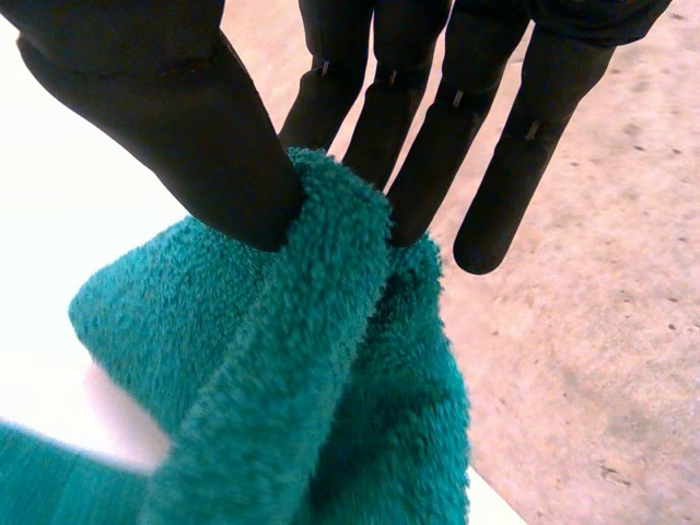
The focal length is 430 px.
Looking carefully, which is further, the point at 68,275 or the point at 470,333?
the point at 470,333

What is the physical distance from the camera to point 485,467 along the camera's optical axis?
498 mm

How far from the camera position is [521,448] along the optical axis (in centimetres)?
48.3

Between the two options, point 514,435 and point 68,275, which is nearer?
point 68,275

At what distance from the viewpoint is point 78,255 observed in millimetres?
375

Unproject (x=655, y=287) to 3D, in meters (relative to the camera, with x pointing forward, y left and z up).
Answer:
(0.435, -0.315, -0.029)

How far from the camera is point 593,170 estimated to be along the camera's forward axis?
465mm

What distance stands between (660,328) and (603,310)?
0.053m

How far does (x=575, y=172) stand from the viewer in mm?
473

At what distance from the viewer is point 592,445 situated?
1.486 ft

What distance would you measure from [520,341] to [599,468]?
149mm

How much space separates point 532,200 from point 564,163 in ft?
0.172

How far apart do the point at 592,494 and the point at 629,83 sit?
43.8 centimetres

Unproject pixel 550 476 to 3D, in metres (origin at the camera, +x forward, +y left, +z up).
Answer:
(0.469, -0.225, -0.239)

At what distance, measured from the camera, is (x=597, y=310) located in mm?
457

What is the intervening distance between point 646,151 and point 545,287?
0.569 feet

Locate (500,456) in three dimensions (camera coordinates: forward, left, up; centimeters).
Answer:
(49.2, -17.7, -22.7)

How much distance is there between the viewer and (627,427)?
1.444 feet

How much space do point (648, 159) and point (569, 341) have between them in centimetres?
20.8

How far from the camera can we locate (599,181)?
18.19 inches
